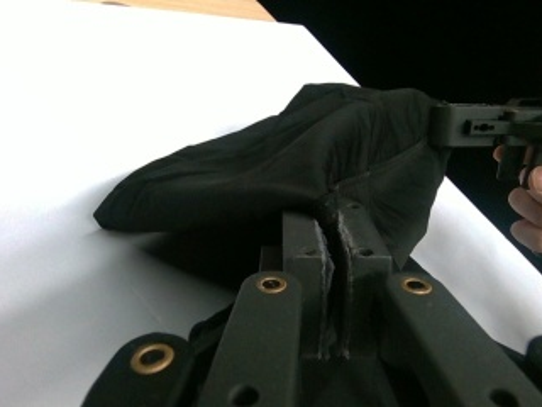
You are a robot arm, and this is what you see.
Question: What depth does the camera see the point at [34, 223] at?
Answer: 162 millimetres

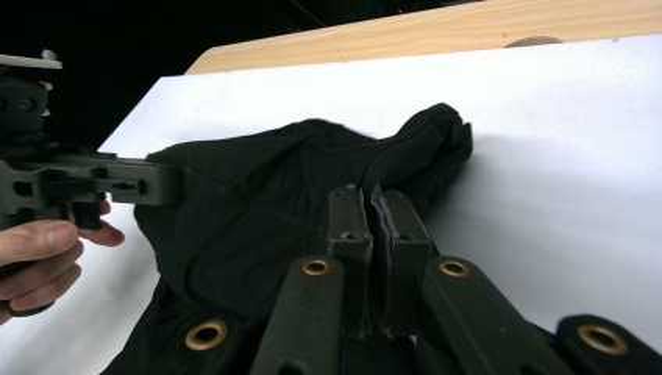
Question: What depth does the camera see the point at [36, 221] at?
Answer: 197 millimetres

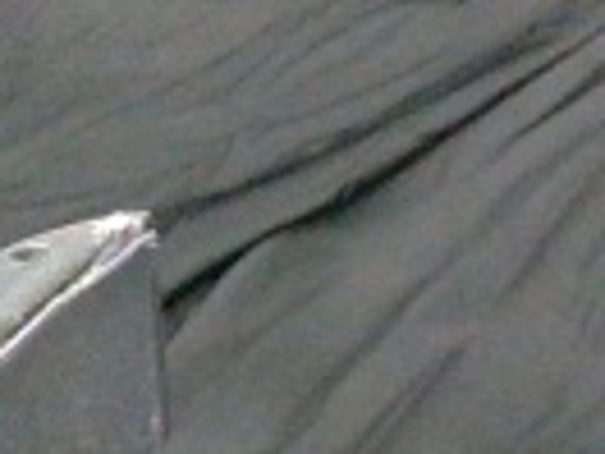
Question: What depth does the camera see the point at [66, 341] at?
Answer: 82 millimetres

